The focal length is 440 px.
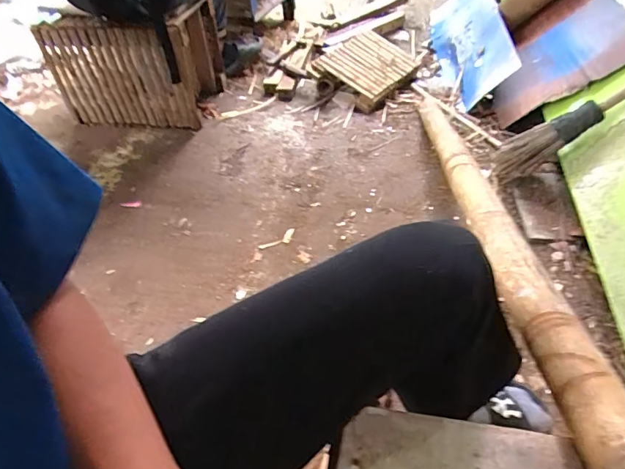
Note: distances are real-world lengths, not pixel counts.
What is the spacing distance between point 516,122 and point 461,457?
119.3 centimetres

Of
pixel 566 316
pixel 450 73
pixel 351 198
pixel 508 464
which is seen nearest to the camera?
pixel 508 464

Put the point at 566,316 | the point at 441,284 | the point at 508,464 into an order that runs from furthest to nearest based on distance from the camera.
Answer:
the point at 566,316 → the point at 508,464 → the point at 441,284

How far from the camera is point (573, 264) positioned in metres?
1.014

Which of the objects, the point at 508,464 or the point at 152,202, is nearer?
the point at 508,464

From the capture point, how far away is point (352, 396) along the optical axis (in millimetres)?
434

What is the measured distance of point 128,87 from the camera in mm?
1433

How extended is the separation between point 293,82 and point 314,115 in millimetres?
216

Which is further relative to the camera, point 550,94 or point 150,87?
point 150,87

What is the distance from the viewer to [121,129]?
153.7cm

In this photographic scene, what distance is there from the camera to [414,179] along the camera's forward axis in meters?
1.258

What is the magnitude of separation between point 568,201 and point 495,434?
883mm

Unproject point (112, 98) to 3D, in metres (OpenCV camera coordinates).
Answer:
(-0.655, -0.448, 1.482)

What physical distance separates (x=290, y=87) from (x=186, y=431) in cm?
136.9

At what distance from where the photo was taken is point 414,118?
4.734ft

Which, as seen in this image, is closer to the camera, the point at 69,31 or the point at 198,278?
the point at 198,278

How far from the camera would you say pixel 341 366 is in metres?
0.430

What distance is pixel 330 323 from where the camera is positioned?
0.422m

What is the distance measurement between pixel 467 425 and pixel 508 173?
0.921 m

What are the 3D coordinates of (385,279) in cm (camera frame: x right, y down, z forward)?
(6.6, 4.0, 39.8)

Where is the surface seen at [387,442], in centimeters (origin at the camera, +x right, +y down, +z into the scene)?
(7.6, 20.9, 45.3)

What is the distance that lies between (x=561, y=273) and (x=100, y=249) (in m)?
1.123

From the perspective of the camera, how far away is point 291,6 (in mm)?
1869
